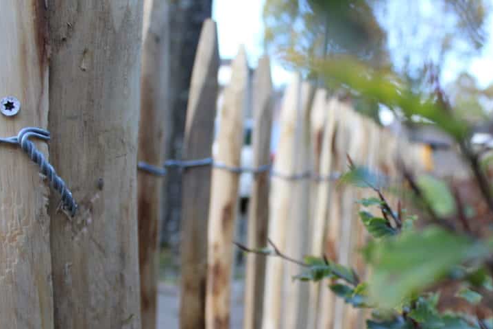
1. The green leaf at (416, 262) is how far from point (45, 218) (cm)? Reply in plain English.
Around 39.4 cm, point to point.
2. Point (16, 60) is how far from point (21, 295) (cm)? Reply in plain English.
Around 21.6 cm, point to point.
3. What depth does the camera see the green leaf at (416, 262) at (cm)? Reply in plain English.
Roughly 51.2 cm.
4. depth from camera for point (21, 295)
(in cm) Reply in plain English.
73.6 cm, roughly.
5. distance from camera to point (9, 161) (cm)? Reply in plain English.
Roughly 72.7 cm.
